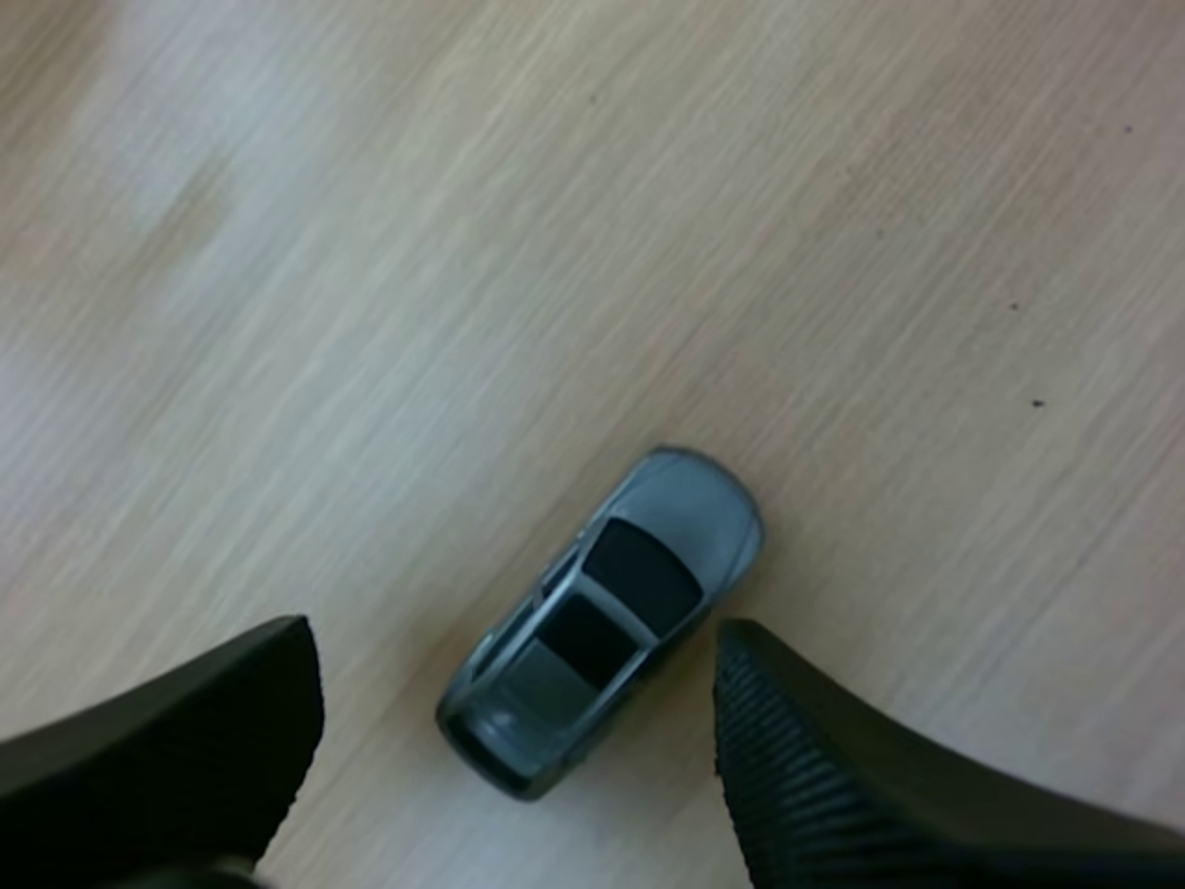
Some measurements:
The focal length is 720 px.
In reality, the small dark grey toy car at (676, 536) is 2.4 cm wide.
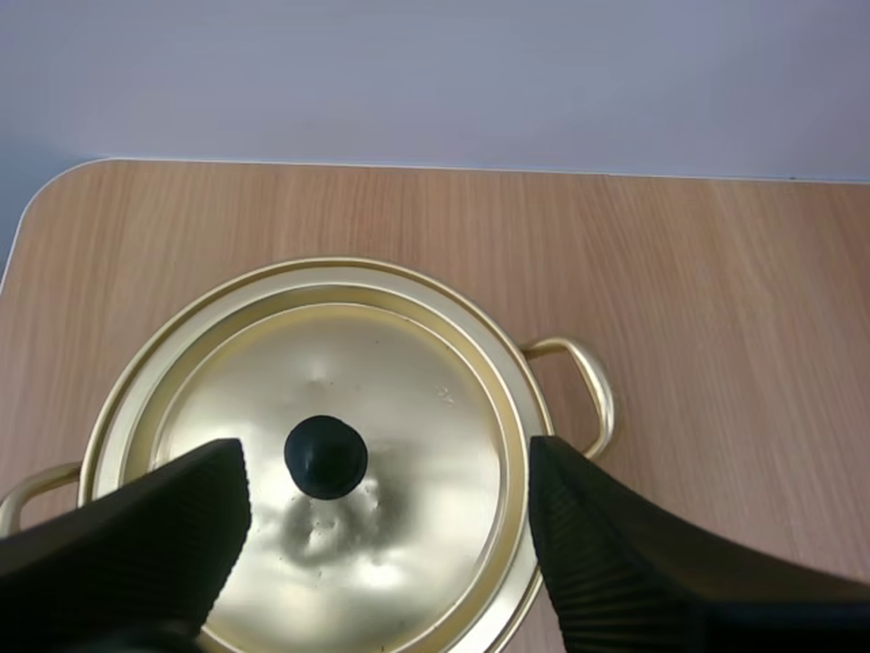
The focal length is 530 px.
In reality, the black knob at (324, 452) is 2.5 cm wide.
